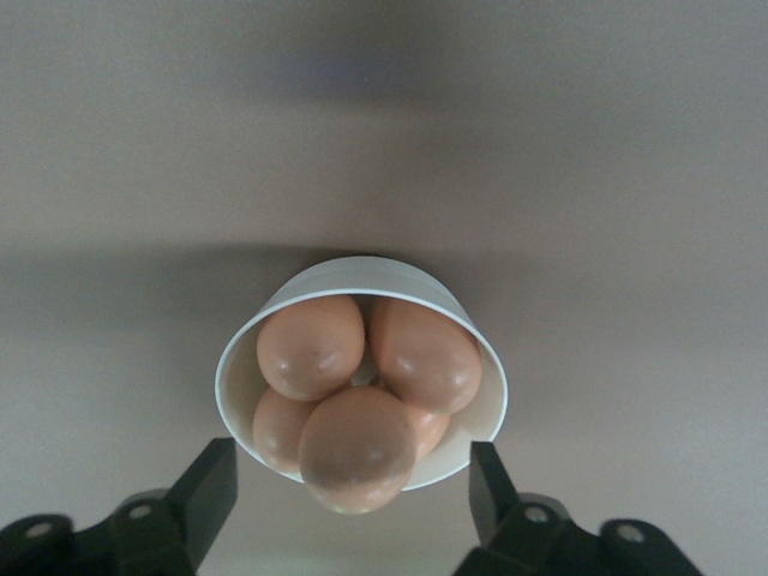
How far are you from the orange-brown egg at (355,449)? Measure from the fingertips. [inches]
0.3 inches

